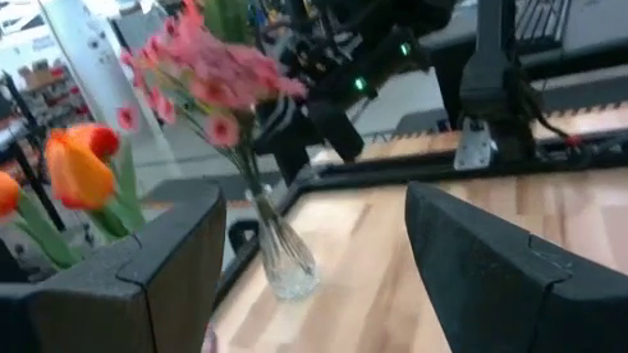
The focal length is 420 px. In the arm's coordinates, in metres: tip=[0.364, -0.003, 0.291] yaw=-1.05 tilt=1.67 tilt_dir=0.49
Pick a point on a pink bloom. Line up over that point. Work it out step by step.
Pink bloom: at (223, 127)
Spot straight below the gripper: below the picture
Gap right in the picture ≈ -0.076 m
Gap up in the picture ≈ 0.275 m
Picture right, in the arm's axes = (cos(yaw), sin(yaw)) = (cos(-1.05), sin(-1.05)) = (0.498, -0.867)
Picture up, in the arm's axes = (-sin(yaw), cos(yaw)) = (0.867, 0.498)
Move = gap right · picture right + gap up · picture up = -0.076 · (0.498, -0.867) + 0.275 · (0.867, 0.498) = (0.201, 0.203) m
Goal = tip + move = (0.364, -0.003) + (0.201, 0.203) = (0.565, 0.200) m
Length of the move = √(0.201² + 0.203²) = 0.286 m
Lined up already (within 0.02 m)? 0.286 ≥ 0.02, so no
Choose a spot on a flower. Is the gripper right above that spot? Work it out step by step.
Flower: at (95, 136)
Spot straight below the gripper: below the picture
Gap right in the picture ≈ -0.171 m
Gap up in the picture ≈ 0.230 m
Picture right, in the arm's axes = (cos(yaw), sin(yaw)) = (cos(-1.05), sin(-1.05)) = (0.498, -0.867)
Picture up, in the arm's axes = (-sin(yaw), cos(yaw)) = (0.867, 0.498)
Move = gap right · picture right + gap up · picture up = -0.171 · (0.498, -0.867) + 0.230 · (0.867, 0.498) = (0.114, 0.263) m
Goal = tip + move = (0.364, -0.003) + (0.114, 0.263) = (0.478, 0.260) m
Length of the move = √(0.114² + 0.263²) = 0.287 m
Lined up (within 0.02 m)? 0.287 ≥ 0.02, so no
